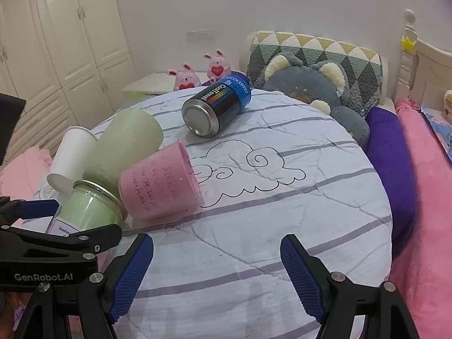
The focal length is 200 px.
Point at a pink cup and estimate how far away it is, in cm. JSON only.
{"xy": [160, 185], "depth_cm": 17.1}
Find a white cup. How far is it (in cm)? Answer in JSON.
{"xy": [78, 143], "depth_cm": 24.9}
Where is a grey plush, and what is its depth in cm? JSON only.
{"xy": [300, 82], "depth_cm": 70.0}
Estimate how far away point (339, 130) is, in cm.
27.3
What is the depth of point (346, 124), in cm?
59.8
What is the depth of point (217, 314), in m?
0.129
